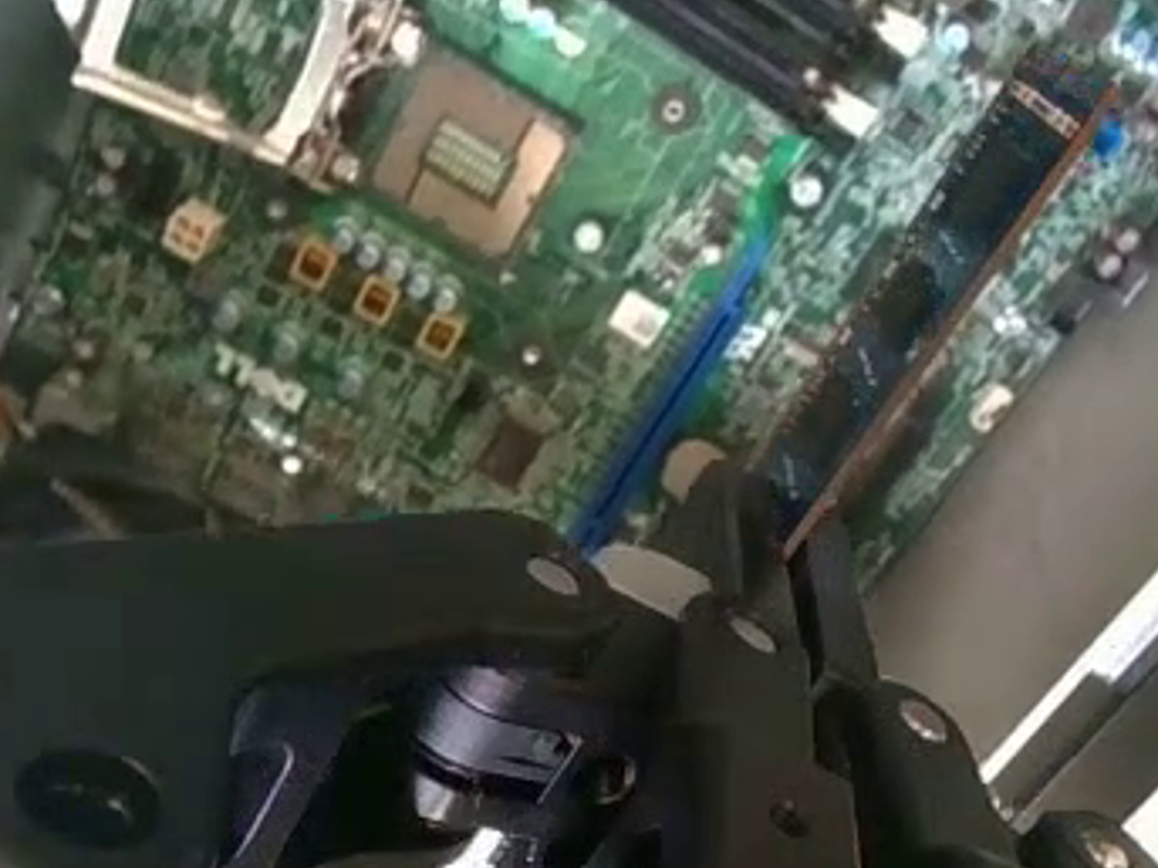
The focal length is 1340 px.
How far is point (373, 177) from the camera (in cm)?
33.9
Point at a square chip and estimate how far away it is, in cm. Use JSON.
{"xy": [470, 157], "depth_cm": 33.6}
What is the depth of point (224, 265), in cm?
35.1
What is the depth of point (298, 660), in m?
0.088
